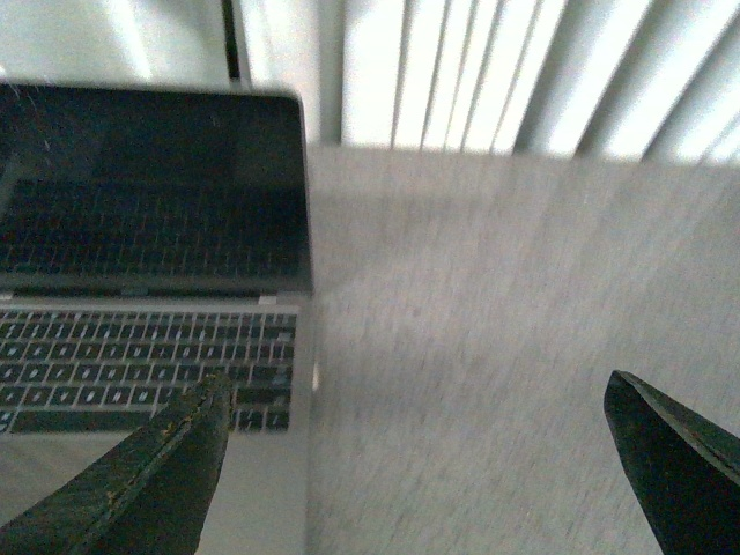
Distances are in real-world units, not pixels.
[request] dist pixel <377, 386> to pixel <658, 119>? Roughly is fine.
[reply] 48 cm
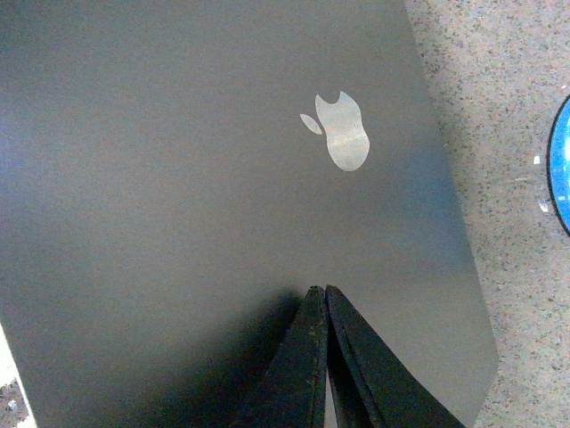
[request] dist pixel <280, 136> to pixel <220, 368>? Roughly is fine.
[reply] 6 cm
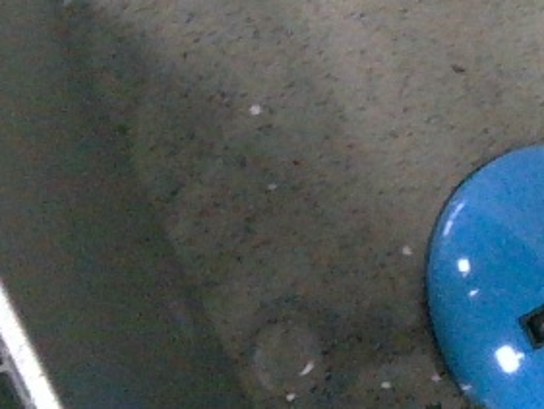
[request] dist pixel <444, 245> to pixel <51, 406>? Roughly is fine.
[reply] 25 cm
